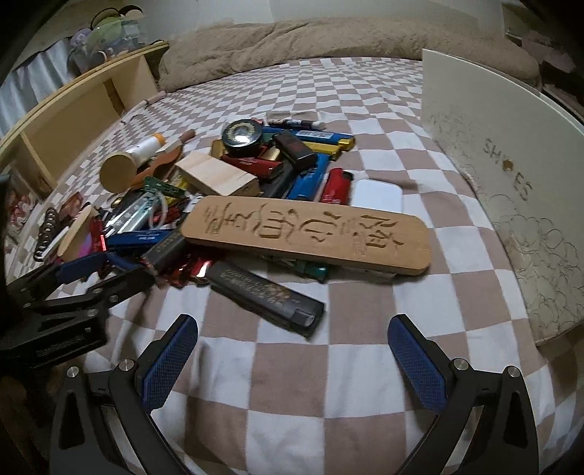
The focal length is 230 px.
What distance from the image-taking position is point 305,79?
1.427 feet

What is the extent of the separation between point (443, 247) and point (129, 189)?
1.323 ft

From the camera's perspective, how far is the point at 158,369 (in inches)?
2.53

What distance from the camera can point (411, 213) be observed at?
0.149 metres

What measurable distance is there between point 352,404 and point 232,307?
0.088 m

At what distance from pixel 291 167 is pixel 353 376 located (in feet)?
0.583

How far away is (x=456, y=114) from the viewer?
5.80 inches

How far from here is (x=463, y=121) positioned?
0.139m

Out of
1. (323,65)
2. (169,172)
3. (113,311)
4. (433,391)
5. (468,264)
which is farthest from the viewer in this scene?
(323,65)

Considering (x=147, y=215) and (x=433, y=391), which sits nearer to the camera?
(x=433, y=391)

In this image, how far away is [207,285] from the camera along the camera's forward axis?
0.147m

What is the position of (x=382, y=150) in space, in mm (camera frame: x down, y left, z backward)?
(-103, -90, -201)

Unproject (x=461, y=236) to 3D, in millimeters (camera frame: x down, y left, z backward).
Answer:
(-11, -118, -128)

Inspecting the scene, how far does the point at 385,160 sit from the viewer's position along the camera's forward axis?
0.190 m

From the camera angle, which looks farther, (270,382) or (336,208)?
(336,208)

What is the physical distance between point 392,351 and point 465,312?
51 millimetres

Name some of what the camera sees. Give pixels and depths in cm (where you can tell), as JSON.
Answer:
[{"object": "white shoe box", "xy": [511, 154]}, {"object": "carved wooden plaque", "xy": [306, 234], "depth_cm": 13.4}, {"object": "black lighter", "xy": [263, 292], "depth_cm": 12.3}, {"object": "wooden shelf", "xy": [73, 109]}]

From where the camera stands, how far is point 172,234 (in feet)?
0.517
